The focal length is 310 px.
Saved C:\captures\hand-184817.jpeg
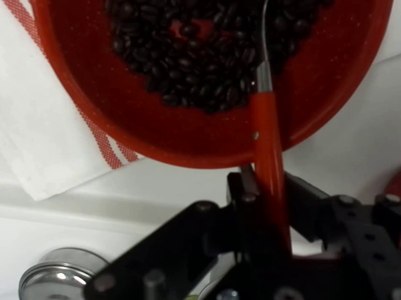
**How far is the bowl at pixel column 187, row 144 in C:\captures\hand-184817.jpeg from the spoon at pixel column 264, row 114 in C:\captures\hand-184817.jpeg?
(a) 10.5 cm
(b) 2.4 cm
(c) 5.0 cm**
c

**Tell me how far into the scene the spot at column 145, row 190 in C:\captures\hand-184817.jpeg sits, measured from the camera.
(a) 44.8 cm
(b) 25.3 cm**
b

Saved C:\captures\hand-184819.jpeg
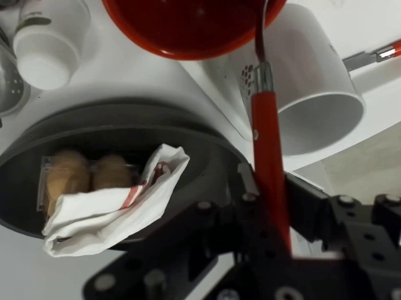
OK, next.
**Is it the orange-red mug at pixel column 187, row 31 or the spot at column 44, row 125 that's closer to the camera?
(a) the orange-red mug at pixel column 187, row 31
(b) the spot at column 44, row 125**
a

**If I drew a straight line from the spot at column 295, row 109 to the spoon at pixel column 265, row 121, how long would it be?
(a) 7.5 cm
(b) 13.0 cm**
b

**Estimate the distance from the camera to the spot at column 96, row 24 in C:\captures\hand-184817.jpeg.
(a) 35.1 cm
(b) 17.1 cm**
b

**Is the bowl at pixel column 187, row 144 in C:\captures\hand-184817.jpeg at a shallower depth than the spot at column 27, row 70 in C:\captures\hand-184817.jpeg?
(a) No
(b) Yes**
b

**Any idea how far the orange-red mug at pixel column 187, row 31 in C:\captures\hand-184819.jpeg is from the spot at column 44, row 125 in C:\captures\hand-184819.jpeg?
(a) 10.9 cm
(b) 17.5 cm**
b

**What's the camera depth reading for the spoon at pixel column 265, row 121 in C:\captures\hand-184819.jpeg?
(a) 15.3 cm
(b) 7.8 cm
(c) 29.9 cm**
a

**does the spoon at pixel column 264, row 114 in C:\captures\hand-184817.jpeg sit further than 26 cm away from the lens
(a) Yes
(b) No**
b

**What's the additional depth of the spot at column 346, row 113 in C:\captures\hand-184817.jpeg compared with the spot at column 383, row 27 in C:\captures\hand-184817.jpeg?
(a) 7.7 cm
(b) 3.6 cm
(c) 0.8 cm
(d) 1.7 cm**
a

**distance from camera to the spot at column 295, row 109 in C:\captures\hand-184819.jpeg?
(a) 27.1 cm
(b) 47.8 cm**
a

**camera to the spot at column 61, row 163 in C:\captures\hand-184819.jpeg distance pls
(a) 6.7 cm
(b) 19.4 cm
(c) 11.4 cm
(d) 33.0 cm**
d

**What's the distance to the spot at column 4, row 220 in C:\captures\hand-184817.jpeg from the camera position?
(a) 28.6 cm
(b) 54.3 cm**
a

